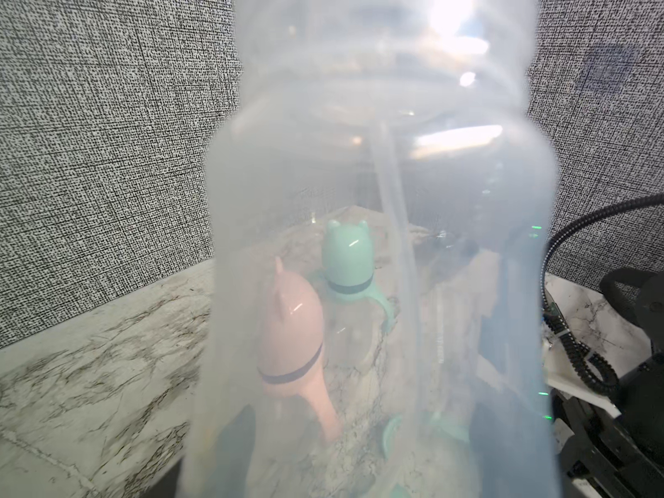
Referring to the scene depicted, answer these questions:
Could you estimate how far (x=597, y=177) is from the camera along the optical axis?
48.6 cm

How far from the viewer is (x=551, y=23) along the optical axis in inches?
18.45

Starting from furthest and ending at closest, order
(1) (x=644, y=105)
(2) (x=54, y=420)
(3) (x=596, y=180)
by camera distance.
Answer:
1. (3) (x=596, y=180)
2. (1) (x=644, y=105)
3. (2) (x=54, y=420)

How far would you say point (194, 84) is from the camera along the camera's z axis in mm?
496

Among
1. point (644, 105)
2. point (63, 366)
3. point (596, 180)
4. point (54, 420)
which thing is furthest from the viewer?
point (596, 180)

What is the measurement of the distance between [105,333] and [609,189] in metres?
0.866

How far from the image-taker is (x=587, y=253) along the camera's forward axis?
0.519m

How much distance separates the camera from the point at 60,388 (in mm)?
352

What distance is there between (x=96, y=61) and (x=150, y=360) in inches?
15.10

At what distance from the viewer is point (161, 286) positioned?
493 mm

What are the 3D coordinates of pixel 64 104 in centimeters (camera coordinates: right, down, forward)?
(-35.6, -18.1, 41.3)

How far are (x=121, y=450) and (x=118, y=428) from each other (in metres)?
0.025

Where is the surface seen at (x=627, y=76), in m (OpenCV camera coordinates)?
(0.496, -0.273, 0.425)

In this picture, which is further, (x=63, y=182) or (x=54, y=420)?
(x=63, y=182)

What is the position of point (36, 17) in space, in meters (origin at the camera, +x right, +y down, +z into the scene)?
(-0.346, -0.256, 0.370)

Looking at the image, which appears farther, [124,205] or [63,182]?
[124,205]

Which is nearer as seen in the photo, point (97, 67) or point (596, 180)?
point (97, 67)

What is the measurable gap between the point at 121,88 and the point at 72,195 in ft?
0.531

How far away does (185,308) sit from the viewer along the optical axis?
1.487 ft

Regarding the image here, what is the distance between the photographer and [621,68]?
1.400 ft

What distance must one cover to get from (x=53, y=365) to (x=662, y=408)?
1.980 ft

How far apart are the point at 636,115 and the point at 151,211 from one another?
847mm

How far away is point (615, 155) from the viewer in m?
0.461
